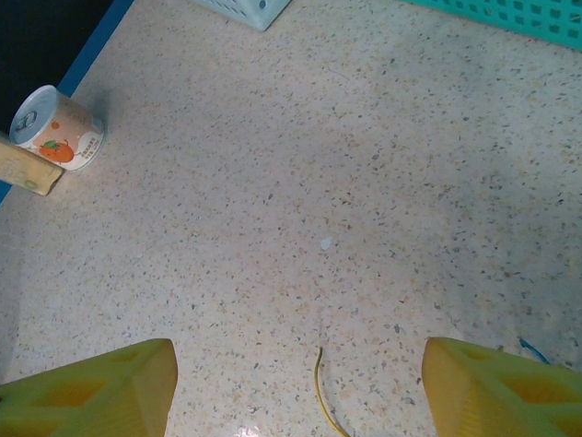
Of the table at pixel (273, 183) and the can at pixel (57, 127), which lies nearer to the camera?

The table, it seems.

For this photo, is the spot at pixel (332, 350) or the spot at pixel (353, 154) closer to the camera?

Should be the spot at pixel (332, 350).

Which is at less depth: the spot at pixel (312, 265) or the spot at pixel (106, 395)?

The spot at pixel (106, 395) is closer.

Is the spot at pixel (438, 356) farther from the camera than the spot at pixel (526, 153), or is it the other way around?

The spot at pixel (526, 153) sits farther back.

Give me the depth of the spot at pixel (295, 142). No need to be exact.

I'd say 29 cm.

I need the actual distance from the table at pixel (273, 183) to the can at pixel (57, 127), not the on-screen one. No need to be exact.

Best guess: 25 cm.

